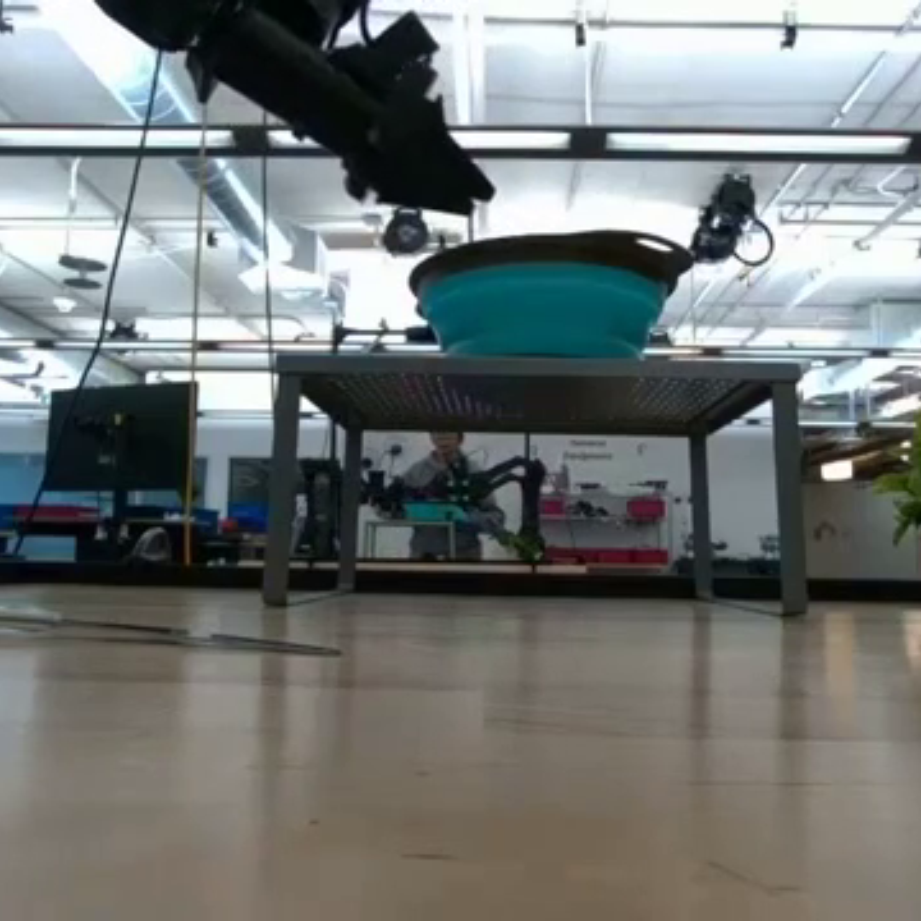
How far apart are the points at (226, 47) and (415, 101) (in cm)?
14.2
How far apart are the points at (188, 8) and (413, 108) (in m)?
0.160
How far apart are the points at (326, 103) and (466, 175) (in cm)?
10.8
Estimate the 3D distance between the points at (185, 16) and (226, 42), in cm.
2.8
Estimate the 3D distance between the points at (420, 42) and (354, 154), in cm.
9.4
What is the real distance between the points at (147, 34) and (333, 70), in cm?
12.6
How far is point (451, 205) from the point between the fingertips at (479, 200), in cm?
3.2
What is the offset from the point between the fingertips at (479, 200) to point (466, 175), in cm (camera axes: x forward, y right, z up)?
-4.2, -0.9, 0.5
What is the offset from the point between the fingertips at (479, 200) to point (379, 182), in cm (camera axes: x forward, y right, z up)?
1.7, -7.9, 1.9
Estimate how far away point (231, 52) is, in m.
0.562
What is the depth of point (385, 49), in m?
0.588
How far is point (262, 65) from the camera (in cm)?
56.7
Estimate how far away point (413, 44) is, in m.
0.593
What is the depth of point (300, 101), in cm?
57.7
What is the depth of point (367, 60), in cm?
58.7
